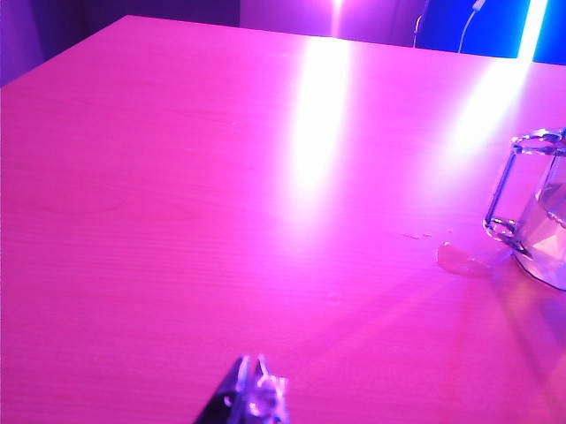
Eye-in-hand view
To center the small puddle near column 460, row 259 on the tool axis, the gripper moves 14.1 cm to the right and 10.6 cm down.
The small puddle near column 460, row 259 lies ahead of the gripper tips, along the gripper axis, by 19.6 cm.
